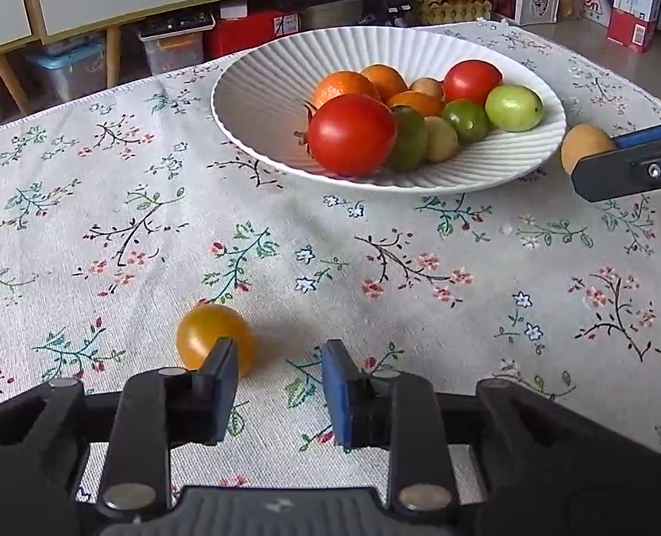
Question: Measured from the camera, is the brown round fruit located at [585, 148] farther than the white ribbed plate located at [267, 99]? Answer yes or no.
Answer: no

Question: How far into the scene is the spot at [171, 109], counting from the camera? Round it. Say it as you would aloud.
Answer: thirty-three centimetres

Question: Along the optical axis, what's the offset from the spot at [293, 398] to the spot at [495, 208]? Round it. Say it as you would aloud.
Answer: nine centimetres

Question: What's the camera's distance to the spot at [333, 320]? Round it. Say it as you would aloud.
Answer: twenty centimetres

